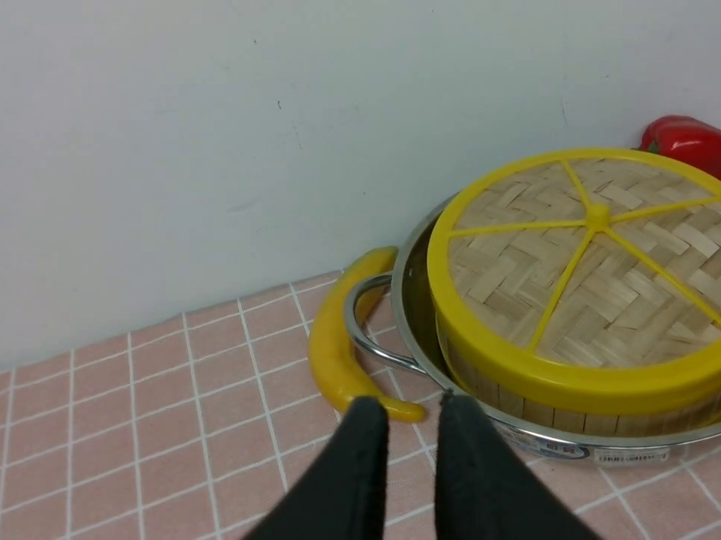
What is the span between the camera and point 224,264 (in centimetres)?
56.0

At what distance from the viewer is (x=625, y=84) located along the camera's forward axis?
54.7cm

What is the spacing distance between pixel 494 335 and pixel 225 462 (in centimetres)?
20.3

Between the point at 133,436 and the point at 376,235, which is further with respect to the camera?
the point at 376,235

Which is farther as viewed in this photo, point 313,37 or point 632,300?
point 313,37

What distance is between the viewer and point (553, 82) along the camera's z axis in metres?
0.530

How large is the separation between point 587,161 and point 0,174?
1.312 ft

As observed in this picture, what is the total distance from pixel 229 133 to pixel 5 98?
0.451ft

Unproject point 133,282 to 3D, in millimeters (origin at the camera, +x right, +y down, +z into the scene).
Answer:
(-179, 10, 548)

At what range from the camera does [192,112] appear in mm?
474

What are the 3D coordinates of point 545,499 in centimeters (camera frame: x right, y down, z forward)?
(2.2, 2.8, 8.1)

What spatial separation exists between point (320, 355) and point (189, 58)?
21.6 cm

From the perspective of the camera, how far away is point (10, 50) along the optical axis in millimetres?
421

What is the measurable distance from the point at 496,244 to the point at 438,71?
0.489 feet

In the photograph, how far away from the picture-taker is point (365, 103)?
50.2 centimetres

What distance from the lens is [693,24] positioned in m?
0.525

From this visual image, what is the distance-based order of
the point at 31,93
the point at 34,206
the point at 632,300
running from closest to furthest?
the point at 632,300
the point at 31,93
the point at 34,206

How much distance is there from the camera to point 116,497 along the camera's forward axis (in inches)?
17.83

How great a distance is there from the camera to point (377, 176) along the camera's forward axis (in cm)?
54.5

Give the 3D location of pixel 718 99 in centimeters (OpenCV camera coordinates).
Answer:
(31.2, -14.9, 58.1)

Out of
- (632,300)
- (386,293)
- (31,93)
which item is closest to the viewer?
(632,300)

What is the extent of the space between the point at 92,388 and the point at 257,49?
283 mm
